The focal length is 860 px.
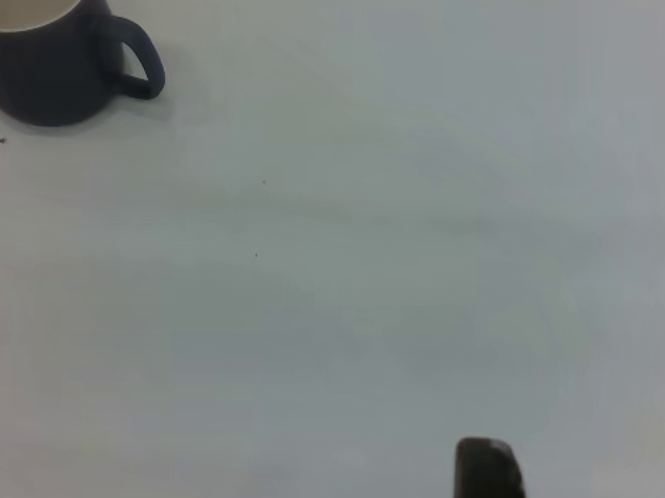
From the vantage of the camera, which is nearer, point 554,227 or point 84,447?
point 84,447

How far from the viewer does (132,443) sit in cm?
47.4

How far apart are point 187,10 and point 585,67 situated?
11.40 inches

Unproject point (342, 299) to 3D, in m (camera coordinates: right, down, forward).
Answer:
(0.006, 0.031, 0.519)

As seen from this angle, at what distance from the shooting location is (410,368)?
19.57 inches

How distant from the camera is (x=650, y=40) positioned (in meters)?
0.63

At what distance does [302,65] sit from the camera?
2.003ft

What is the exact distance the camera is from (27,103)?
55.6 cm

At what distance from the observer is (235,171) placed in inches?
22.25

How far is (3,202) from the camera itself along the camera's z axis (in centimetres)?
55.1

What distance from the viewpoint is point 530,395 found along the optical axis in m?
0.49

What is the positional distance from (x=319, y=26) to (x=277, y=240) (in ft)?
0.60

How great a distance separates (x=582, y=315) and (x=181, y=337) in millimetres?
239

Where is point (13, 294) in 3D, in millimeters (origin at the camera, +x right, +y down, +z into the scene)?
(-190, 27, 519)

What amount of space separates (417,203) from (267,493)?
206 millimetres

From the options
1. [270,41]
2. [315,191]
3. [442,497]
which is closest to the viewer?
[442,497]

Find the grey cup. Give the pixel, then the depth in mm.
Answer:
(43, 31), 510 mm

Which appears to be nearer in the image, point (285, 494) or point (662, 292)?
point (285, 494)
